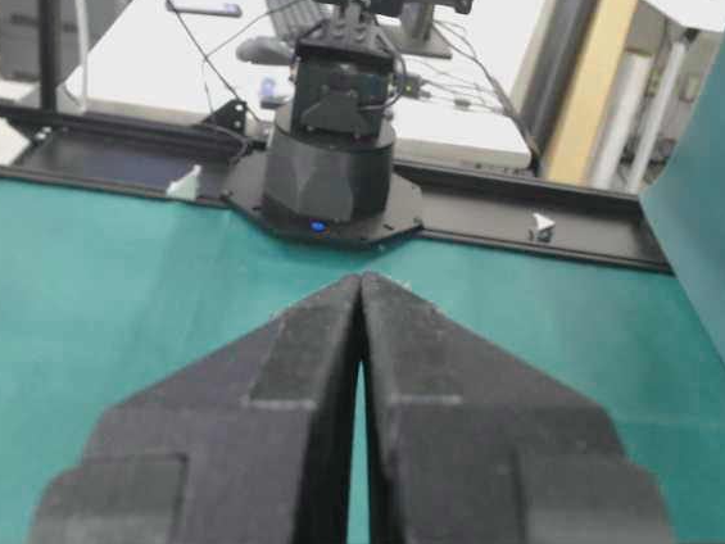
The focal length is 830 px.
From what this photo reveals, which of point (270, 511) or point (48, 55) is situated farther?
point (48, 55)

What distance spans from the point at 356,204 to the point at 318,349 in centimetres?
66.1

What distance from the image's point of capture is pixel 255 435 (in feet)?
0.275

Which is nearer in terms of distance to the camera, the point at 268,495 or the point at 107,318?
the point at 268,495

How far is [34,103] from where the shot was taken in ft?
2.972

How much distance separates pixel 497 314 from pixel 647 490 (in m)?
0.653

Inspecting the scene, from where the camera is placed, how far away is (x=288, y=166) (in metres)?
0.762

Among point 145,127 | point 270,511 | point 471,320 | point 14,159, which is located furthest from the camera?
point 145,127

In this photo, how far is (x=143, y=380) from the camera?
566 mm

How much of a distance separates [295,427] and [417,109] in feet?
3.522

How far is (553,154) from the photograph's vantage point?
1.949m

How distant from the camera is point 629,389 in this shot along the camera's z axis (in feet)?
2.201

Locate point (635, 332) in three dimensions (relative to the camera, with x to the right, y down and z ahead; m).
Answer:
(0.244, 0.054, 0.746)

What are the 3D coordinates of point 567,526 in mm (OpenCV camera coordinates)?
(19, 24, 78)

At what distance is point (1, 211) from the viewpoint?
2.324 ft

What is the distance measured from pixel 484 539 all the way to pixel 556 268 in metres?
0.759

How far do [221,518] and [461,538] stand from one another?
0.074 ft

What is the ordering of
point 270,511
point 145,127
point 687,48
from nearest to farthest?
1. point 270,511
2. point 145,127
3. point 687,48

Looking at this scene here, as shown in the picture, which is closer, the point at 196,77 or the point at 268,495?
the point at 268,495

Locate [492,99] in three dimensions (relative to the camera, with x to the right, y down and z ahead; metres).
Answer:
(0.190, -0.254, 1.227)

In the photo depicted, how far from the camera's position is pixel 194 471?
80 millimetres

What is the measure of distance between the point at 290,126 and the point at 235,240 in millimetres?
117

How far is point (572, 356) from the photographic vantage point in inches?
27.40
